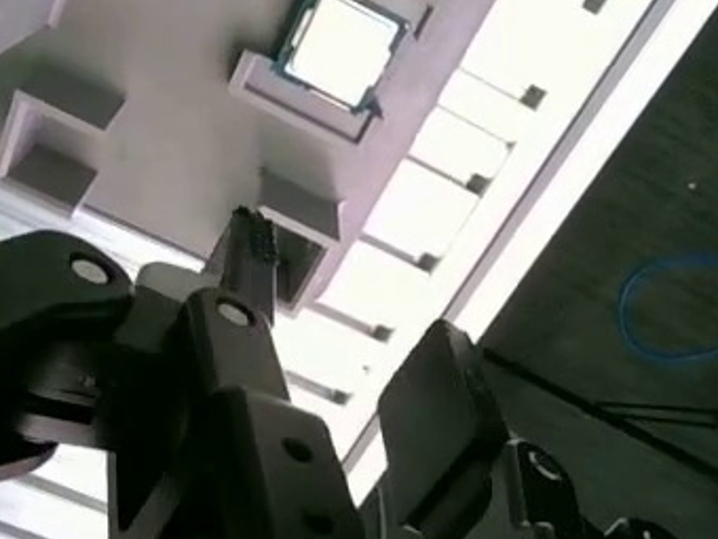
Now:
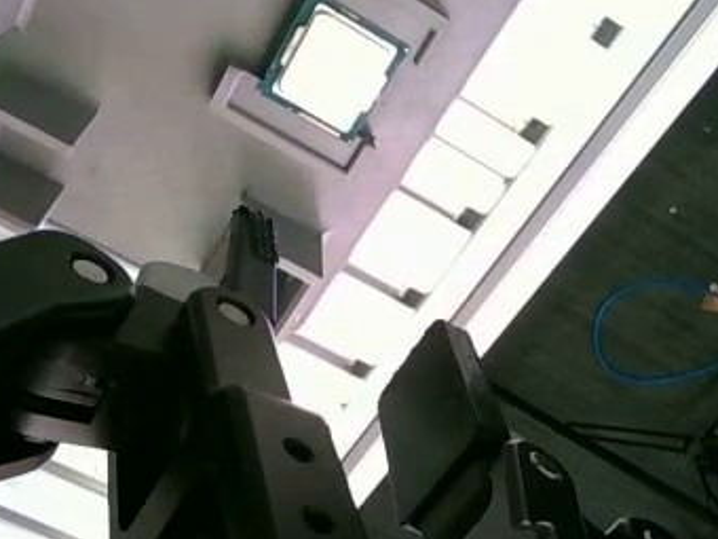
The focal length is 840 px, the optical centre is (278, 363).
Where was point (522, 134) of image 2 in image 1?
[521, 100]
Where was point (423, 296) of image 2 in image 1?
[437, 260]
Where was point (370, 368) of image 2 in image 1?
[391, 332]
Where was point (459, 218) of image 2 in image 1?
[467, 184]
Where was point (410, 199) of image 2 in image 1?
[419, 167]
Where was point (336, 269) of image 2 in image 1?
[352, 238]
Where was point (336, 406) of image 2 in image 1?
[359, 370]
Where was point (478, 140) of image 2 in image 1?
[480, 108]
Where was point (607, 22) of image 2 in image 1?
out of view
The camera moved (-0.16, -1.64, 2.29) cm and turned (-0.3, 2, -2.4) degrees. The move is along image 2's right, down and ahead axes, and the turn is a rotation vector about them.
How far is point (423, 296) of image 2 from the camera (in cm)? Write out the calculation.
Match in image 1: (437, 260)
Lens distortion: small
With the camera's turn undone = (437, 260) rotated by (0.3, -2, 2.4) degrees = (411, 262)
Parallax in y = 262 − 296 = -34 px
Pixels from centre = 262 − 363 = -101 px
Depth = (focal length × move down − pixels from centre × move ahead) ÷ parallax = (840 × (-1.64) − (-101) × 2.29) ÷ (-34) = (-1377.6 − (-231.29)) ÷ (-34) = -1146.31 ÷ (-34) = 33.7 cm
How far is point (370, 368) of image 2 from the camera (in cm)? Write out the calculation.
Match in image 1: (391, 332)
Lens distortion: small
With the camera's turn undone = (391, 332) rotated by (0.3, -2, 2.4) degrees = (363, 332)
Parallax in y = 332 − 368 = -36 px
Pixels from centre = 332 − 363 = -31 px
Depth = (focal length × move down − pixels from centre × move ahead) ÷ parallax = (840 × (-1.64) − (-31) × 2.29) ÷ (-36) = (-1377.6 − (-70.99)) ÷ (-36) = -1306.61 ÷ (-36) = 36.3 cm
